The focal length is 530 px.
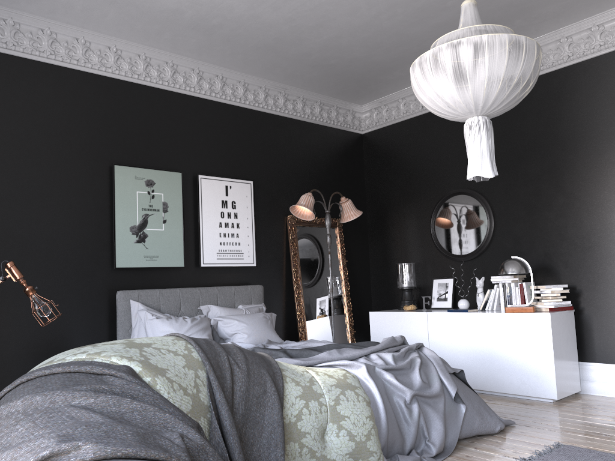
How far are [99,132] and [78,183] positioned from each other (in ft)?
1.91

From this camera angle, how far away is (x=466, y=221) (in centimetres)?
668

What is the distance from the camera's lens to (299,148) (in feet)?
23.7

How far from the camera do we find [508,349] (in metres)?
5.57

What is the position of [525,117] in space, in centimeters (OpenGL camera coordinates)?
(252, 143, -617)

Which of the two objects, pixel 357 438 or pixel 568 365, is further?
pixel 568 365

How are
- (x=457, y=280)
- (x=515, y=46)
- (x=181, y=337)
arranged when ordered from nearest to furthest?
(x=181, y=337), (x=515, y=46), (x=457, y=280)

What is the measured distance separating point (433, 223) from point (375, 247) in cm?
110

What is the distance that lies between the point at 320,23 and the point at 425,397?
12.3 ft

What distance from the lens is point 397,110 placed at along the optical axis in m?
7.53

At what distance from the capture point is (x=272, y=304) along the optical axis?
21.9 feet

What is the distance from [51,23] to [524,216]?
212 inches

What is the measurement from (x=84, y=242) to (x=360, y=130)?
14.6 feet

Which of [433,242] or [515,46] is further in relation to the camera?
[433,242]

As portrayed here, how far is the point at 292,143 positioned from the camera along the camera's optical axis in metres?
7.14

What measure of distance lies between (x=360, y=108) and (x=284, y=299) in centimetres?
316

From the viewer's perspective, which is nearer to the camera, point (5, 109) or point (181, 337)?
point (181, 337)

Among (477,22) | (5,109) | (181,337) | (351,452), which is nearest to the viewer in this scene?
(181,337)

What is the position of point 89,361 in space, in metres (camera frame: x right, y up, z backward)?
(-0.44, -0.25, -1.08)

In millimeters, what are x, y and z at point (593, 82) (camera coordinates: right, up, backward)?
(3012, 1674, -5617)

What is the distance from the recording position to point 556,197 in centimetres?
588

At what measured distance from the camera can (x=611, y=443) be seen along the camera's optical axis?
12.9ft

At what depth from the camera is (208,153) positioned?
626 centimetres
